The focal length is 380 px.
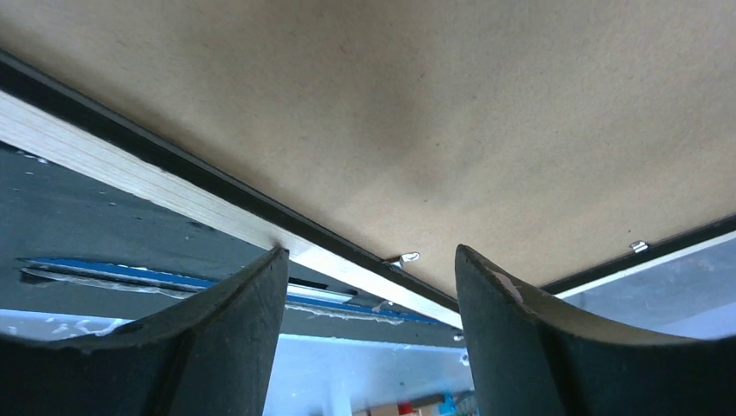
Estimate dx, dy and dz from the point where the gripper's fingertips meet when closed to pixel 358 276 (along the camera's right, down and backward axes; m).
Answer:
(-0.006, 0.017, -0.046)

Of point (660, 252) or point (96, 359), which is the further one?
point (660, 252)

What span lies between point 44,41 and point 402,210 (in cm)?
13.0

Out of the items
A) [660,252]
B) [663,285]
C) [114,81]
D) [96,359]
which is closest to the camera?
[96,359]

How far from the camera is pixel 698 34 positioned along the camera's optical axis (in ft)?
0.403

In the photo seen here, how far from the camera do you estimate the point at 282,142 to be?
12.6 cm

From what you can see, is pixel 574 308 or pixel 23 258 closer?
pixel 574 308

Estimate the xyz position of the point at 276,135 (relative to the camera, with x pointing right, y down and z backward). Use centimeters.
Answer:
(-3.2, -2.4, -12.3)

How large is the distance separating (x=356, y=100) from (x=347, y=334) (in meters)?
0.233

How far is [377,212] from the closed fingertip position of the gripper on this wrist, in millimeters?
27

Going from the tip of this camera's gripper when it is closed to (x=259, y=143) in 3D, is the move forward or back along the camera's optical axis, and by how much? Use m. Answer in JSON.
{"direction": "back", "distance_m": 0.025}

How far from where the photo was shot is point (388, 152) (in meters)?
0.139

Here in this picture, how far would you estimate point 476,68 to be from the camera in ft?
0.381

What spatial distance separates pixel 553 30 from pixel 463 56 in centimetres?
2.7

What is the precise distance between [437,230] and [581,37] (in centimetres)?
10.5

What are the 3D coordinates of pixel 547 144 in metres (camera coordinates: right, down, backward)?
(0.071, -0.026, -0.152)

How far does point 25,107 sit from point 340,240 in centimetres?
12.0

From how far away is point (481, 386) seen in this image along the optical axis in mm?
112

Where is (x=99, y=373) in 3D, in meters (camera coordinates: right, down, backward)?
(-0.036, 0.021, -0.048)

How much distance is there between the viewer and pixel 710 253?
1.028 feet

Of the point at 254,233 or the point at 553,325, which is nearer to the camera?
the point at 553,325

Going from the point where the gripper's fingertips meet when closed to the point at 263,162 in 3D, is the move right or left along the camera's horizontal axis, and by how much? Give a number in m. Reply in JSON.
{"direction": "left", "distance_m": 0.037}

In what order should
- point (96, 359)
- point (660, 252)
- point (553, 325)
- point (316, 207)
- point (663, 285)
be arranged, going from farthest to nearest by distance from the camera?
point (663, 285), point (660, 252), point (316, 207), point (553, 325), point (96, 359)

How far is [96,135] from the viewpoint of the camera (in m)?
0.098

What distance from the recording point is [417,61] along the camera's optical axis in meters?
0.110

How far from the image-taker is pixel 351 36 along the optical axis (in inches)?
3.94
